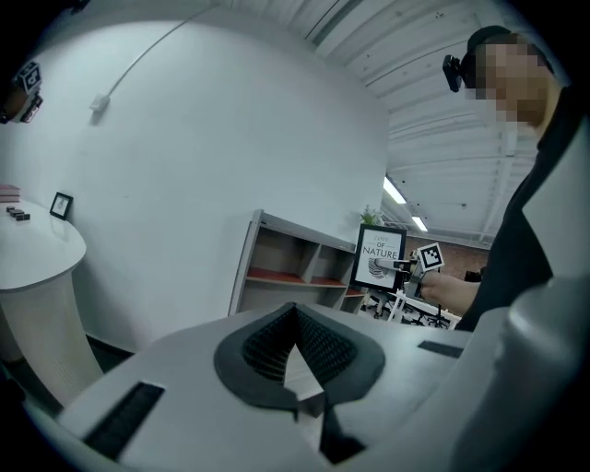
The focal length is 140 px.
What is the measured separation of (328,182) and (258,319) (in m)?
0.835

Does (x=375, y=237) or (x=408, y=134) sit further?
(x=408, y=134)

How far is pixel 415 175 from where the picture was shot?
2.044 meters

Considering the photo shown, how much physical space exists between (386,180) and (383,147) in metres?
1.061

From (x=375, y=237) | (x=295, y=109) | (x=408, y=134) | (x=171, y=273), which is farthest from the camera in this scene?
(x=408, y=134)

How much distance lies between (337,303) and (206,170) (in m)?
1.030

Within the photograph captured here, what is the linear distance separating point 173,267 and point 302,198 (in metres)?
0.700

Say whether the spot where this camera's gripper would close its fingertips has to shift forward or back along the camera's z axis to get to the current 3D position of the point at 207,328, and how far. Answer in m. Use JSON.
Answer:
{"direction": "back", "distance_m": 0.044}

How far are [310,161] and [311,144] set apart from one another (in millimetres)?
109

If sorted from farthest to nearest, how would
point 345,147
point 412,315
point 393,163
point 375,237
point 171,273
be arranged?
point 412,315 > point 393,163 > point 345,147 > point 171,273 > point 375,237

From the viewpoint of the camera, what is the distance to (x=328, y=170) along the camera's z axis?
0.781m

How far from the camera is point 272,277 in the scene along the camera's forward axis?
61.2cm

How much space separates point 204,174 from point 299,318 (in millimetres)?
642

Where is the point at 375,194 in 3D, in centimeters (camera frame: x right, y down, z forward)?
(67.2, -34.2, 103.9)

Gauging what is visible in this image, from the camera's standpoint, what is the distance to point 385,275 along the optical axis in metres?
0.383

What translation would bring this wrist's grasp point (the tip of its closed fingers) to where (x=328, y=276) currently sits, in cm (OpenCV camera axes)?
(21.9, 21.6, 79.2)

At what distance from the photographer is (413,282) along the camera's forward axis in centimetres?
30.7

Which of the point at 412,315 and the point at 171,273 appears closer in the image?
the point at 171,273

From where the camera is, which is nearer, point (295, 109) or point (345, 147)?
point (295, 109)

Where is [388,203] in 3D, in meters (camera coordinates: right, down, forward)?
(2.761, -0.967, 3.600)

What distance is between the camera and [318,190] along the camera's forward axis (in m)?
0.765

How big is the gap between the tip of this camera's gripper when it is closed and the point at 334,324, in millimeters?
38

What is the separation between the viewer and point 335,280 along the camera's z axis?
85.7 centimetres

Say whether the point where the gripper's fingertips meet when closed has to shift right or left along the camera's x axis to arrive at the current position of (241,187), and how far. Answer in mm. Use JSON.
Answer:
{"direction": "left", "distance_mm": 246}

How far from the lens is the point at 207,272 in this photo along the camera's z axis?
1.816ft

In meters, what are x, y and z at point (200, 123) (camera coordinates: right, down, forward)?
(-0.418, -0.503, 0.446)

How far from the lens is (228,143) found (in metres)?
0.519
